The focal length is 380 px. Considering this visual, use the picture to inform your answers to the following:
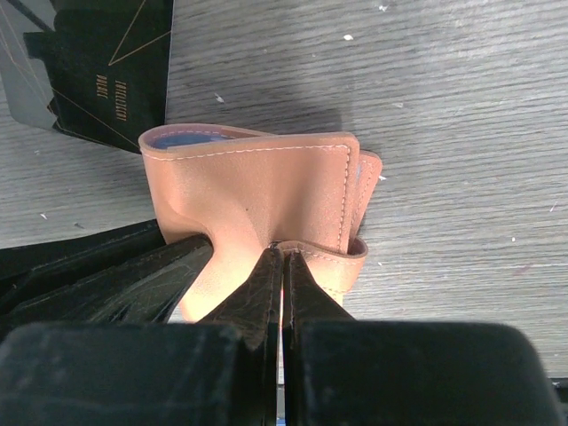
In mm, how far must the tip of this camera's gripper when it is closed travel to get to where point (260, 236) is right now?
12

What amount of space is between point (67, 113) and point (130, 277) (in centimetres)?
6.2

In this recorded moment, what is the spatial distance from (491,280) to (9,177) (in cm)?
21.9

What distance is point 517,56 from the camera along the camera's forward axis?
0.111 metres

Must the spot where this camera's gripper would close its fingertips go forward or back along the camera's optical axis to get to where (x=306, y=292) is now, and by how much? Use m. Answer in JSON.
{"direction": "back", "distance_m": 0.052}

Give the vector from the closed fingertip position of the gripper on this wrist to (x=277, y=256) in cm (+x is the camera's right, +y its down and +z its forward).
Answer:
(-0.2, -0.2, -1.6)

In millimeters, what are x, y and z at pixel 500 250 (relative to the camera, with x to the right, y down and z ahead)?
(97, 17, 168)

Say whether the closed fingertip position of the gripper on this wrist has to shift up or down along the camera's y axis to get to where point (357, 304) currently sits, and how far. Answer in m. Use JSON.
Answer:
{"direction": "down", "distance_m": 0.032}

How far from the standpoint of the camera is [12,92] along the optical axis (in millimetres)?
131

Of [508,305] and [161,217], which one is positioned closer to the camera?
[161,217]

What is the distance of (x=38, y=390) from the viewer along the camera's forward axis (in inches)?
1.22

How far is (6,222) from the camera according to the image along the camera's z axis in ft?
0.578

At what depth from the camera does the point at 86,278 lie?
0.398ft

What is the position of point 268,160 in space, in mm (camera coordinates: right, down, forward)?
(-5, -17, 125)

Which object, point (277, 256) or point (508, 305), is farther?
point (508, 305)

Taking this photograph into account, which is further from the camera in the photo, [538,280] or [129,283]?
[538,280]

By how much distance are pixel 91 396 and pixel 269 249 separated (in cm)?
11.3

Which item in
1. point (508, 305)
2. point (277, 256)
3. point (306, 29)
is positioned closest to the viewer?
point (306, 29)

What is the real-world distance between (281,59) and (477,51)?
5.8cm

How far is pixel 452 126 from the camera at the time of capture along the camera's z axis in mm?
128

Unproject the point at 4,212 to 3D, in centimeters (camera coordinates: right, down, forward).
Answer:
(-12.5, 0.0, 17.2)

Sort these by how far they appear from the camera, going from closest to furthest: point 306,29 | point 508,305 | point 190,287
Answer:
1. point 306,29
2. point 190,287
3. point 508,305

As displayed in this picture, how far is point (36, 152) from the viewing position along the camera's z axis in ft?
0.484

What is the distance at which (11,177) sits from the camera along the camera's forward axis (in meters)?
0.157

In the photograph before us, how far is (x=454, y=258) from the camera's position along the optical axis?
174mm

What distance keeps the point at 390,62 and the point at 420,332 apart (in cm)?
10.1

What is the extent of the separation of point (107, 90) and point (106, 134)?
0.018 meters
